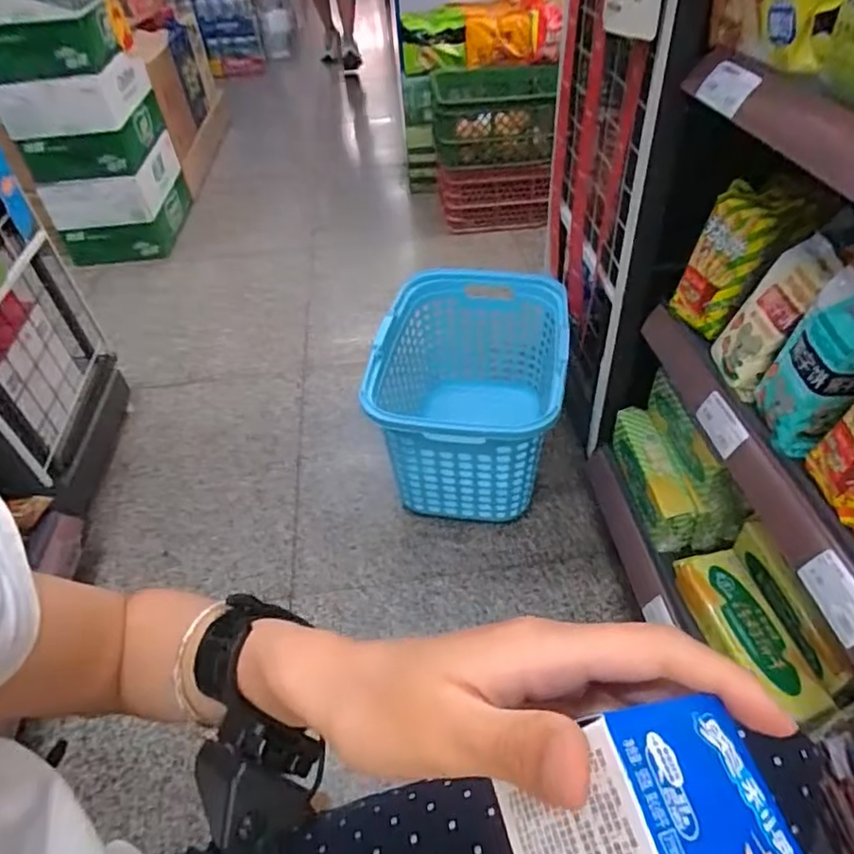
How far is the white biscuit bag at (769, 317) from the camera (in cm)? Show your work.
Edge pixels: (827, 238), (728, 384)
True size ≈ 18.4 cm
Size in the image = √((827 − 728)² + (384 − 238)²) = 176 px
Focal length ≈ 610 px
Distance from the camera = focal length × true size / size in the image = 610 × 18.4 / 176 = 63.8 cm
